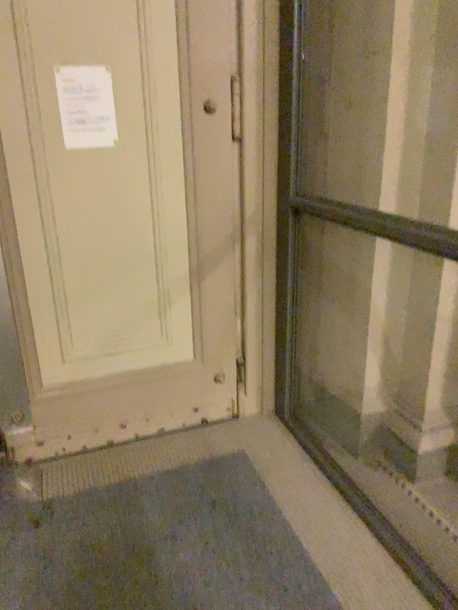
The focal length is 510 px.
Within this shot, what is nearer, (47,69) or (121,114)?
(47,69)

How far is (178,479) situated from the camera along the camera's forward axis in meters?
2.21

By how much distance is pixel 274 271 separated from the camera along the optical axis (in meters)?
2.44

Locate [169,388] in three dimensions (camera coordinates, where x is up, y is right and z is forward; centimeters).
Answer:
(-44, -29, 248)

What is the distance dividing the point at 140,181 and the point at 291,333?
1083mm

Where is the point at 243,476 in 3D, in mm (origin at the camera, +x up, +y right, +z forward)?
(-781, 67, 2215)

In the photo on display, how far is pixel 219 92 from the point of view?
2.13 metres

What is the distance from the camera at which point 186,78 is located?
2.06 m

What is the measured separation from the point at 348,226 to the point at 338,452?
1147 millimetres

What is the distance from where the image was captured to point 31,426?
2289mm

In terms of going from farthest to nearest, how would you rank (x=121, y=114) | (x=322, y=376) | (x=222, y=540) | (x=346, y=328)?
1. (x=322, y=376)
2. (x=346, y=328)
3. (x=121, y=114)
4. (x=222, y=540)

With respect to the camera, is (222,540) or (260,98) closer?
(222,540)

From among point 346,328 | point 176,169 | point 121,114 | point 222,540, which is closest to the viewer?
point 222,540

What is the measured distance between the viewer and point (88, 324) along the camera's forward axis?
2.25 m

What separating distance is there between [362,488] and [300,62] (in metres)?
1.87

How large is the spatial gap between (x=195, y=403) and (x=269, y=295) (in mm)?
656

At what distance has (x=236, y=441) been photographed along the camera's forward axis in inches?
97.5

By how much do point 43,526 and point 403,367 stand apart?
1.62 metres

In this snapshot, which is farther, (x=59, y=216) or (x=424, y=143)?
(x=59, y=216)

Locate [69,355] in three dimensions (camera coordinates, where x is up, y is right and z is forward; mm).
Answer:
(-254, -711, 2266)

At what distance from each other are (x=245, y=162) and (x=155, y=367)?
3.43ft

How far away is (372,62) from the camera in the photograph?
190cm

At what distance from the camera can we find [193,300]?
238cm
